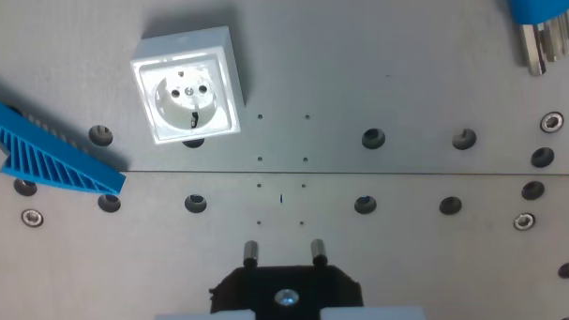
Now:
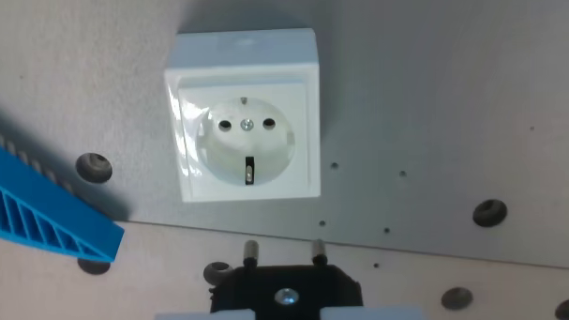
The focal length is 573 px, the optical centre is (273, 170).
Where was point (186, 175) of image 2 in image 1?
[153, 126]
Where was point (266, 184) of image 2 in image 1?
[203, 127]
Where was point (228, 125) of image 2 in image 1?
[177, 92]
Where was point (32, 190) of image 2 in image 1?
[61, 151]
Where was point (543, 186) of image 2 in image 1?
[405, 115]
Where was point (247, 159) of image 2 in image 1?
[193, 113]
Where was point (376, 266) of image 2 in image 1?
[303, 186]
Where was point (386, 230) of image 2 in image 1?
[305, 159]
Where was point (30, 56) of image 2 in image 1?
[51, 65]
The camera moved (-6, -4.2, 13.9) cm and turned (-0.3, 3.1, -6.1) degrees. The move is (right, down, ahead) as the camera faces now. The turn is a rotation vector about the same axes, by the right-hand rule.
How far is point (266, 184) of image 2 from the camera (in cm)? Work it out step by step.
In image 1: (203, 127)
Lens distortion: small
Corrected for the turn = (203, 127) rotated by (0.3, -3.1, 6.1) degrees = (177, 115)
Shift in x = 177 - 266 = -89 px
Pixels from centre = 177 - 273 = -96 px
Depth = (focal length * move right - pixels from centre * move ahead) / shift = (573 * (-6) - (-96) * 13.9) / (-89) = (-3438 - (-1334.4)) / (-89) = -2103.6 / (-89) = 23.6 cm
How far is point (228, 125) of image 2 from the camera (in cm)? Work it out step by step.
In image 1: (177, 92)
Lens distortion: small
Corrected for the turn = (177, 92) rotated by (0.3, -3.1, 6.1) degrees = (154, 77)
Shift in x = 154 - 228 = -74 px
Pixels from centre = 154 - 273 = -119 px
Depth = (focal length * move right - pixels from centre * move ahead) / shift = (573 * (-6) - (-119) * 13.9) / (-74) = (-3438 - (-1654.1)) / (-74) = -1783.9 / (-74) = 24.1 cm
